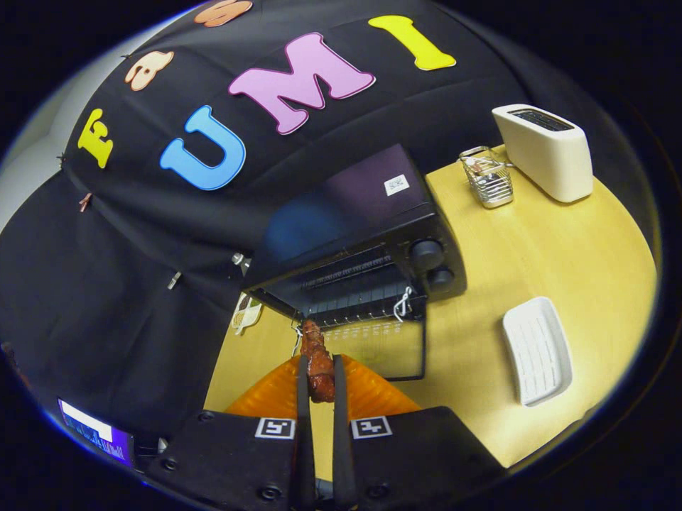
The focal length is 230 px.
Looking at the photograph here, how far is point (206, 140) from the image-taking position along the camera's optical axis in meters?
0.573

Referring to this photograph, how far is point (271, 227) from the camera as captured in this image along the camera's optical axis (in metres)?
0.435

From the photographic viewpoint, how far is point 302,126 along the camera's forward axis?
0.574 m

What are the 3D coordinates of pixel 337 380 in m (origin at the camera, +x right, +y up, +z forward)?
(0.000, -0.072, 0.101)

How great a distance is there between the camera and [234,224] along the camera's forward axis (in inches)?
31.65

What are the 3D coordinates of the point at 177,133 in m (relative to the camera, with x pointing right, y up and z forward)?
(-0.530, 0.485, 0.528)

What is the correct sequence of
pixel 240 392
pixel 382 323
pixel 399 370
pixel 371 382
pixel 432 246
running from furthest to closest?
1. pixel 240 392
2. pixel 382 323
3. pixel 399 370
4. pixel 432 246
5. pixel 371 382

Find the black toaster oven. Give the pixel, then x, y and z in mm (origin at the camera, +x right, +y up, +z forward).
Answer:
[354,234], at (16, 27, 260)

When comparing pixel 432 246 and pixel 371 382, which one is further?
pixel 432 246

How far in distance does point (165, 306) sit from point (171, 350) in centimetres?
24.4

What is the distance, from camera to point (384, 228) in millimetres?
236

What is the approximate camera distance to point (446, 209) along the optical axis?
1.515ft

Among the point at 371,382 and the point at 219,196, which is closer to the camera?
the point at 371,382

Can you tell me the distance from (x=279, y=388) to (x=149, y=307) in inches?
43.40

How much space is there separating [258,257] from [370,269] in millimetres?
203

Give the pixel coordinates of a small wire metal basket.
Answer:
(486, 176)

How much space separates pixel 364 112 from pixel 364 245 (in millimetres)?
539

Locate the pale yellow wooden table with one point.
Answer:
(539, 248)

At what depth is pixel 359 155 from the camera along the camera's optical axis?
640mm

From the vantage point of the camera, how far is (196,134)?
54.7 cm

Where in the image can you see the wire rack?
(354, 294)

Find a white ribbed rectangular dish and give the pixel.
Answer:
(537, 349)

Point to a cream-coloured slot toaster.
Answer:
(546, 152)
